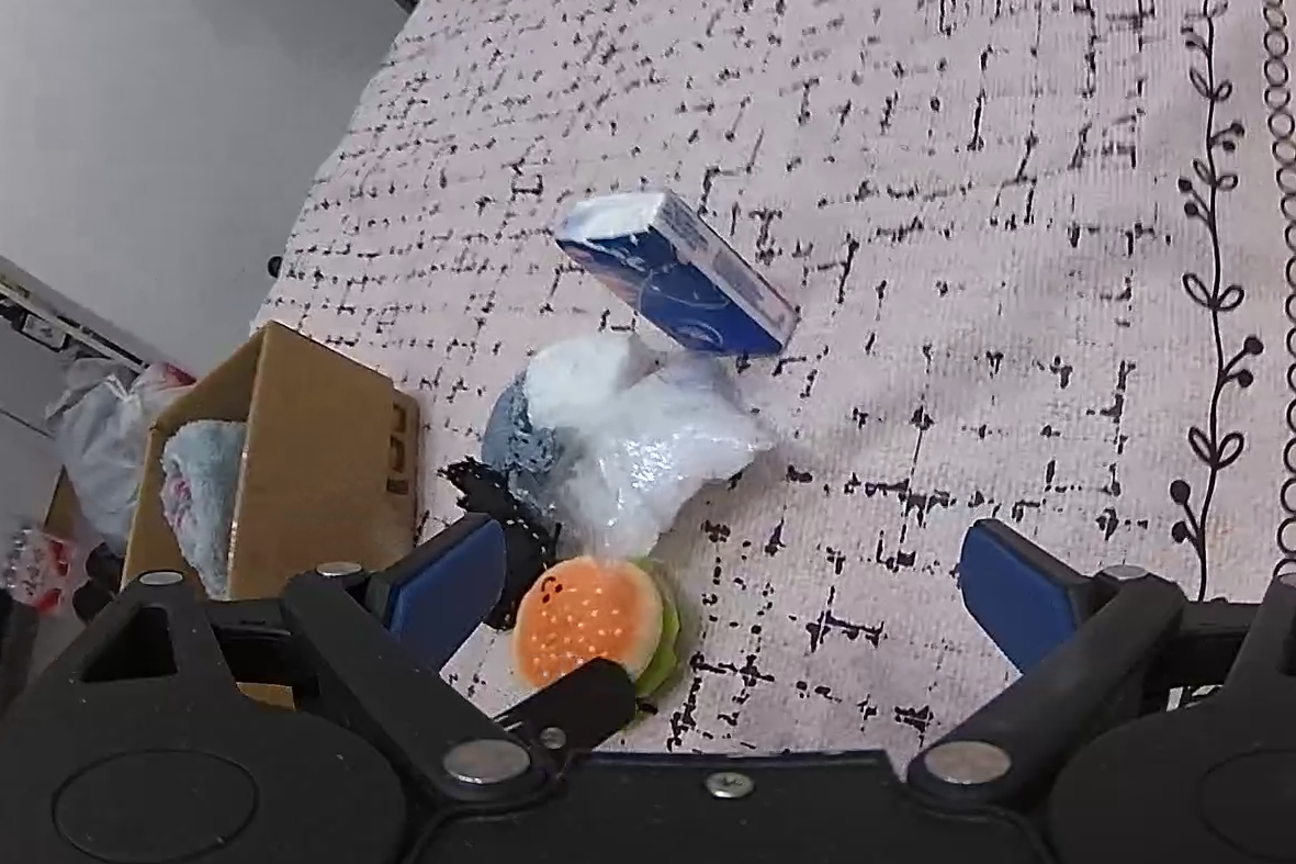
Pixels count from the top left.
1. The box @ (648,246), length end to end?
83 millimetres
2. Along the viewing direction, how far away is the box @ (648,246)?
248 millimetres
